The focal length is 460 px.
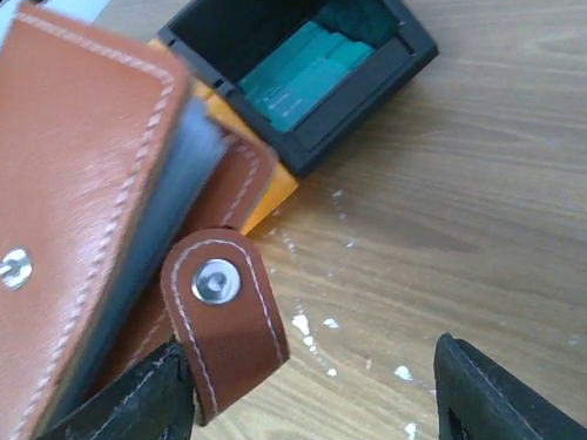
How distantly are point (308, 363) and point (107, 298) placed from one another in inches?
7.26

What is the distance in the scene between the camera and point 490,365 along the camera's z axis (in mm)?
77

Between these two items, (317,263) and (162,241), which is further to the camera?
(317,263)

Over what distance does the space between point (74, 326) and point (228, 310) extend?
0.090 feet

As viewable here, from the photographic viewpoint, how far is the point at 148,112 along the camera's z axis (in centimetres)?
8.1

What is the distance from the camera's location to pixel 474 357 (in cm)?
8.0

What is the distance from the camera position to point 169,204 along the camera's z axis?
0.092m

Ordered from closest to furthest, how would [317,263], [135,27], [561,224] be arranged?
[561,224] < [317,263] < [135,27]

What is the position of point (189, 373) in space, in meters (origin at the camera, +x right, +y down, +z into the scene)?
(-0.021, 0.031, 0.094)

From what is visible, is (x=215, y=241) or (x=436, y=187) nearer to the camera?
(x=215, y=241)

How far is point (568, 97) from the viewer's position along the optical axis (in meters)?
0.248

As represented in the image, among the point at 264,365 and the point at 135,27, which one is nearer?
the point at 264,365

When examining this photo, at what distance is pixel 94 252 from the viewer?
0.084 m

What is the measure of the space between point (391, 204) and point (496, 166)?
0.205ft

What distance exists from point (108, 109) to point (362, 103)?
215 millimetres

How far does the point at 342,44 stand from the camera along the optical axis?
0.357 meters

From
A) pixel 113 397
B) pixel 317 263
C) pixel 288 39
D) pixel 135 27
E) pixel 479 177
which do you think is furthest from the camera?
pixel 135 27

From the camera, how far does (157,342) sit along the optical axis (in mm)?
94

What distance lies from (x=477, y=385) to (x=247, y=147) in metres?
0.063

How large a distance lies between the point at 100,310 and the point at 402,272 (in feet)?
0.626

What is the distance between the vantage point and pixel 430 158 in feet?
0.906

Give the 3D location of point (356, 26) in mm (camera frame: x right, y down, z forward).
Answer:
(46, -143, 332)

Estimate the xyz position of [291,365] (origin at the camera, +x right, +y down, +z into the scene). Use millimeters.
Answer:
(-1, 81, 258)
